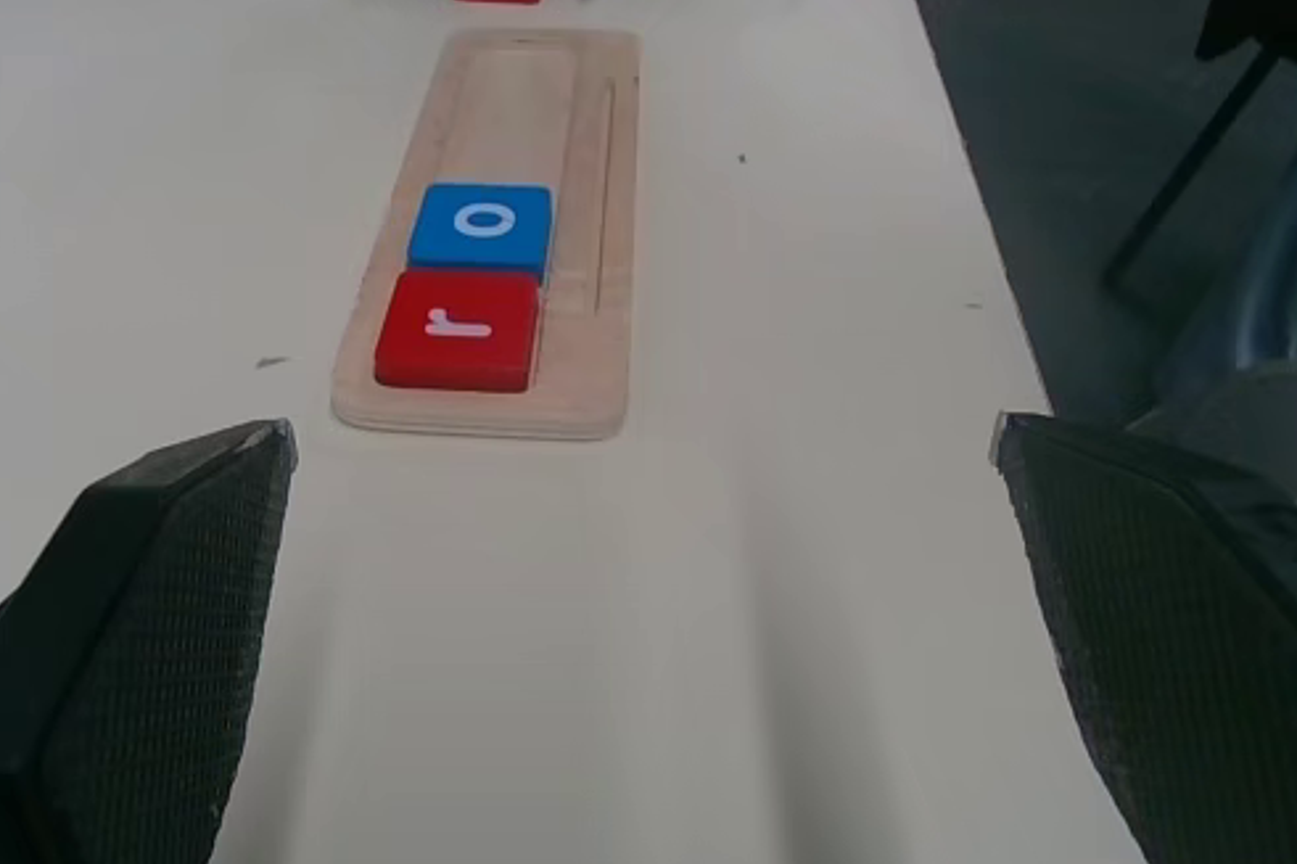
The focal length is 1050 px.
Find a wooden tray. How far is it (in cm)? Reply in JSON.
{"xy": [526, 107], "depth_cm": 27.7}
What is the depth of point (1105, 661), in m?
0.084
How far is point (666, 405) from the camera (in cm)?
20.1
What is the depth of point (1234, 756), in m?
0.069
